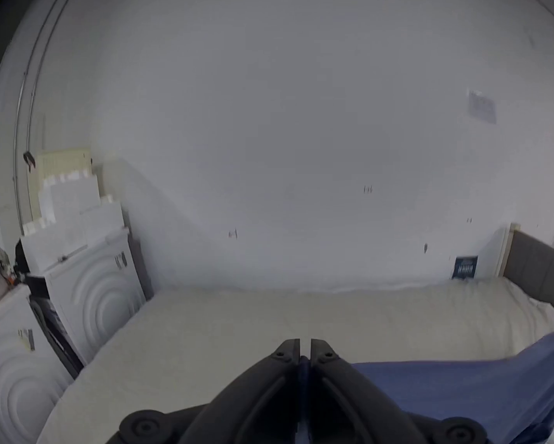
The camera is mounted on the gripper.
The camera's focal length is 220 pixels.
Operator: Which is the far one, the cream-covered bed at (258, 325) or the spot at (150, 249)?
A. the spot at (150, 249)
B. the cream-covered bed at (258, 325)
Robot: A
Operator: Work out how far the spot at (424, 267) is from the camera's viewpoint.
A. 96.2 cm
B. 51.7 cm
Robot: A
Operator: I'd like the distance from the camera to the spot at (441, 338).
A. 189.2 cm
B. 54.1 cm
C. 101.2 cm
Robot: B
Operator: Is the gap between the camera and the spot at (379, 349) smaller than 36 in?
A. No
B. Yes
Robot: B
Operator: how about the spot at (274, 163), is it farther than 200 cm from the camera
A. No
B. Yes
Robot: A
